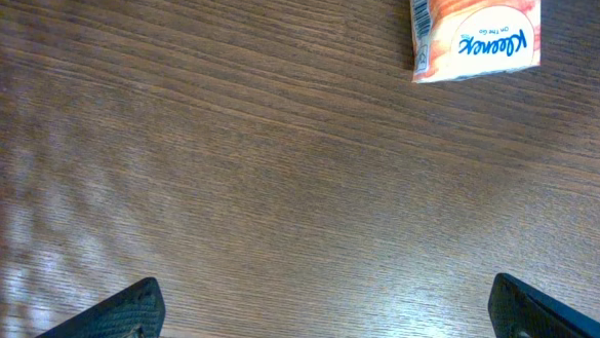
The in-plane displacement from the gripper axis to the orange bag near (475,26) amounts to 6.3 cm to the right and 6.8 cm up.
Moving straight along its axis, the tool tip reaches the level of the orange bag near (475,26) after 8.3 cm.
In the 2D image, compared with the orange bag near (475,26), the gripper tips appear lower.
